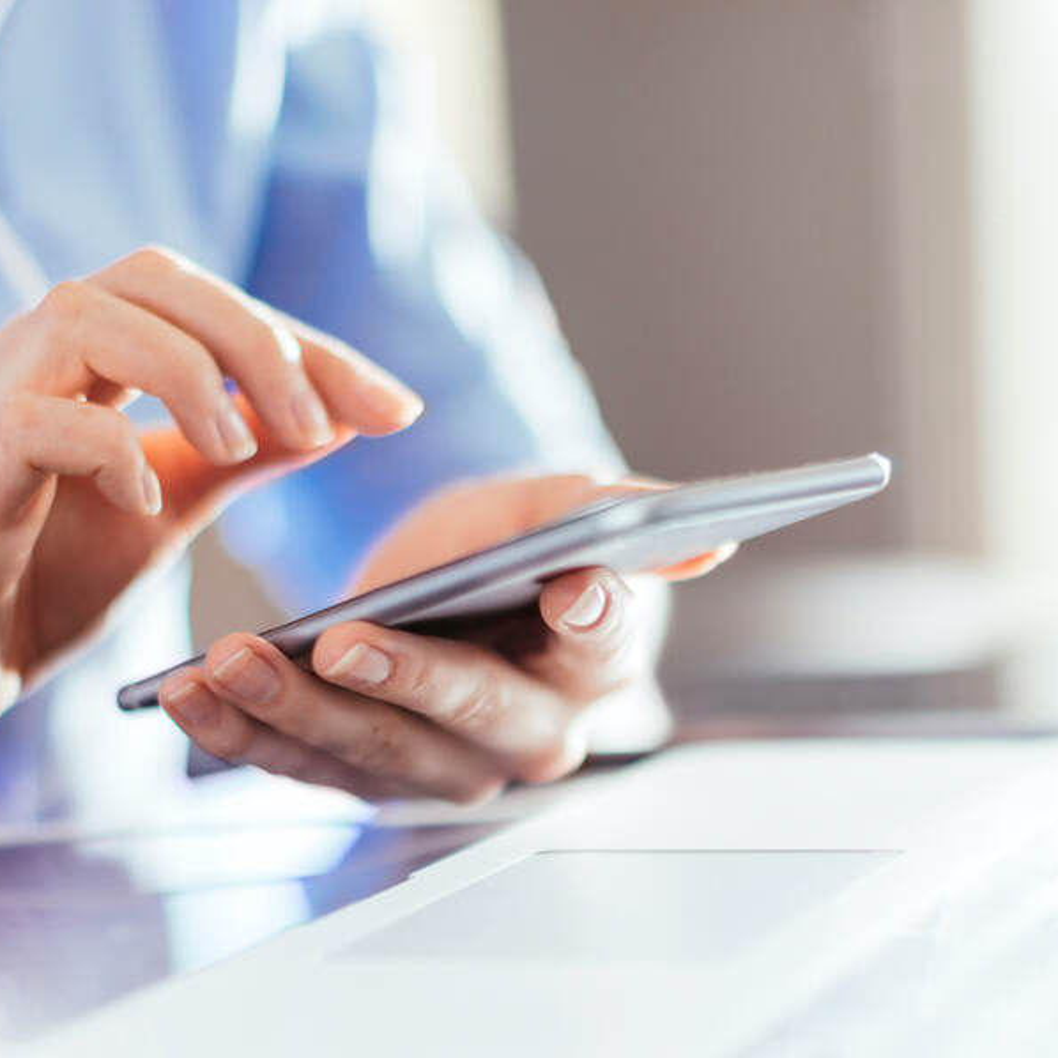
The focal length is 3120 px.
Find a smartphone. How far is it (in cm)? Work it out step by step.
Location: (581, 542)
Opposite edges: (115, 696), (887, 459)
Size in pixels = sqrt((887 - 115)^2 + (696 - 459)^2) = 808 px
Real size: about 14.5 cm
Distance = focal length * real size / size in pixels = 3120 * 14.5 / 808 = 56.0 cm
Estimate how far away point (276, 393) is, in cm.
60.6
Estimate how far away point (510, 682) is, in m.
0.637
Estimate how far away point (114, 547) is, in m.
0.670
